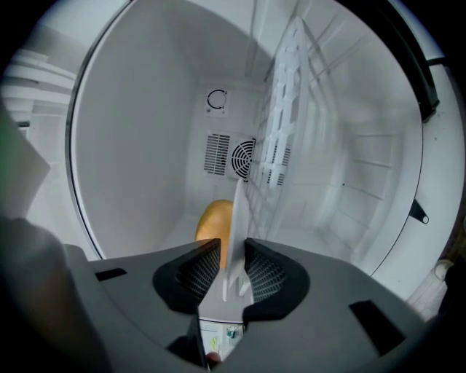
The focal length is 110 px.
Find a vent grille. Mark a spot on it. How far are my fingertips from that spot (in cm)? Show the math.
Where the fingertips would meet: pixel (225, 236), depth ≈ 10.7 cm
Vent grille: pixel (217, 143), depth ≈ 22.3 cm
Ahead = object depth - fingertip depth = 22.3 - 10.7 = 11.6 cm
Right of the fingertips ≈ -2.4 cm
Down from the fingertips ≈ -14.0 cm
Total distance = sqrt(ahead^2 + right^2 + down^2) = sqrt(11.6^2 + (-2.4)^2 + (-14.0)^2) = 18.3 cm
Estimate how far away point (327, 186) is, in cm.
24.5
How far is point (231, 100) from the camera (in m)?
0.197
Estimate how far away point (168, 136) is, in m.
0.152
